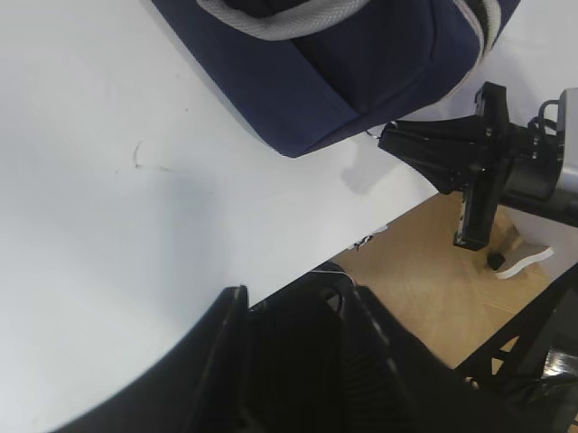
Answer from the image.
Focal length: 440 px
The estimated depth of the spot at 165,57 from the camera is 0.350 m.
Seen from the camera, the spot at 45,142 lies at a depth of 0.320 m.
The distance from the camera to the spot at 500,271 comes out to 1.388 m.
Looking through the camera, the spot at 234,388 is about 0.096 m away.
